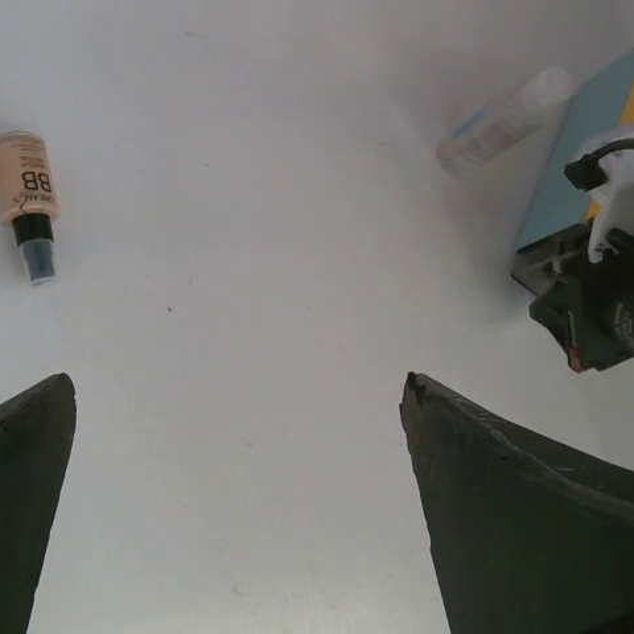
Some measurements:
Distance from the jaw tips to the bottle at [506, 122] along the approach axis, in cm? A rough figure will do. Digits only.
32
is the bottle at [506, 122] more right than the gripper fingers
yep
